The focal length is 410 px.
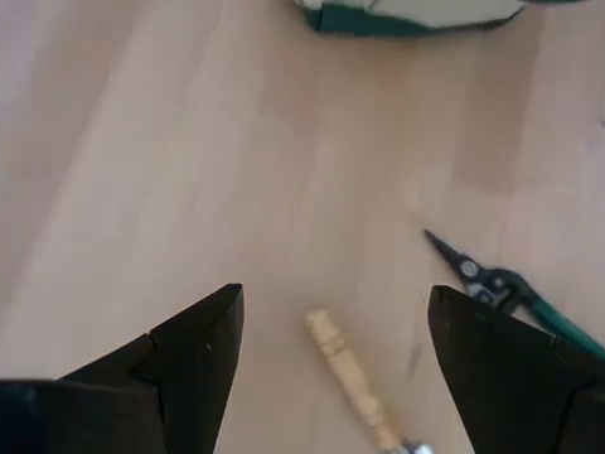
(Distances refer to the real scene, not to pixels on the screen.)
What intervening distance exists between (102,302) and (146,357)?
20.6 centimetres

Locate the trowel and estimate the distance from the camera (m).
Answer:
(357, 391), 0.260 m

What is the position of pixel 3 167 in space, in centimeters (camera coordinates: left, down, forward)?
(18.7, -3.7, 25.0)

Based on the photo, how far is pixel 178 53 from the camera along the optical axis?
283mm

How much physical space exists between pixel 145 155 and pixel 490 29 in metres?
0.29

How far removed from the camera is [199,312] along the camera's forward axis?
3.34 inches

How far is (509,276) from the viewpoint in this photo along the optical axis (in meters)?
0.29

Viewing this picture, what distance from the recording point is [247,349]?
0.25 meters

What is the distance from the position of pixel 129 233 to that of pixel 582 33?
15.60 inches

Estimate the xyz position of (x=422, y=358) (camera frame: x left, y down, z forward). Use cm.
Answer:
(-8.0, 8.8, 27.1)

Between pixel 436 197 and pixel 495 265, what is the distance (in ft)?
0.21

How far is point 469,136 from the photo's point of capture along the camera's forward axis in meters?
0.31

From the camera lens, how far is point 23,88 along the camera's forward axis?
0.26 meters

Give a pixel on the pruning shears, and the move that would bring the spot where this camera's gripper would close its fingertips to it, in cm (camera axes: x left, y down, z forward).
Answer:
(511,296), offset (-13.6, 2.8, 17.3)

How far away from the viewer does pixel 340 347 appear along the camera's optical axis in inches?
10.37

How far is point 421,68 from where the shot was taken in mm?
314

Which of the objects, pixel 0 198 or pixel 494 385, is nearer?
pixel 494 385

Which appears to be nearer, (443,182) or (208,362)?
(208,362)

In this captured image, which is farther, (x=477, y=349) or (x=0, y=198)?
(x=0, y=198)
